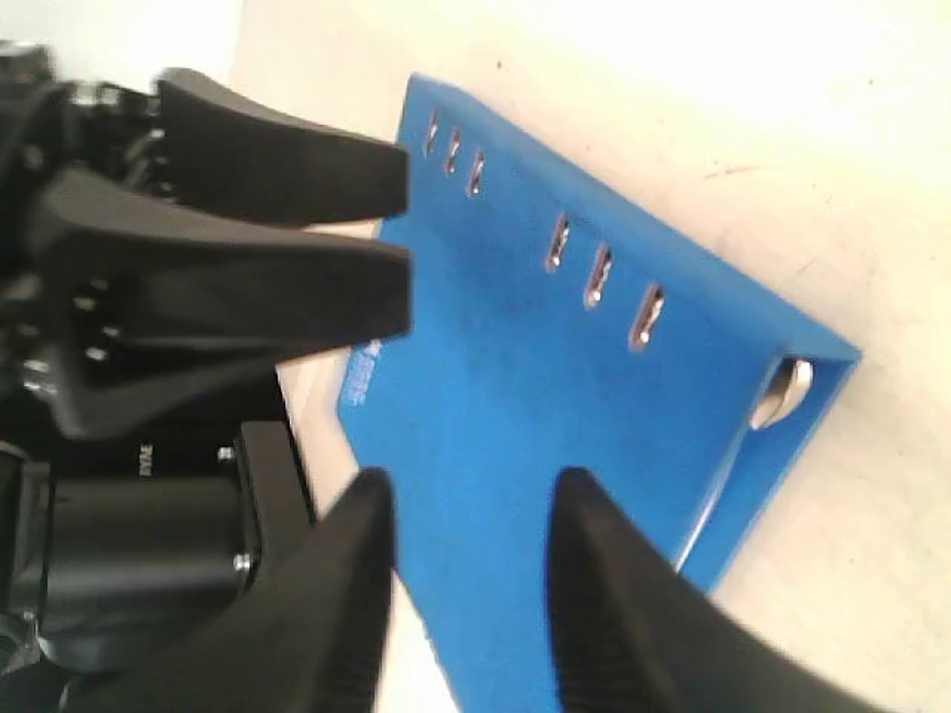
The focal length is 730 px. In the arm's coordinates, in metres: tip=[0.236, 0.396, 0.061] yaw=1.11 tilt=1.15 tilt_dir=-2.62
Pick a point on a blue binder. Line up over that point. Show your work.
Blue binder: pixel (583, 337)
Where the gripper would land: (683, 514)
Offset right in the picture ≈ -0.028 m
Offset up in the picture ≈ 0.039 m
Picture right, in the arm's axes = (cos(yaw), sin(yaw)) = (cos(1.11), sin(1.11)) = (0.445, 0.896)
Picture up, in the arm's axes = (-sin(yaw), cos(yaw)) = (-0.896, 0.445)
Move = offset right × picture right + offset up × picture up = -0.028 × (0.445, 0.896) + 0.039 × (-0.896, 0.445) = (-0.047, -0.008) m
New position = tip + move = (0.236, 0.396) + (-0.047, -0.008) = (0.189, 0.388) m
Length of the move = √((-0.047)² + (-0.008)²) = 0.048 m
Lined up before the move (within 0.02 m)? 0.048 ≥ 0.02, so no
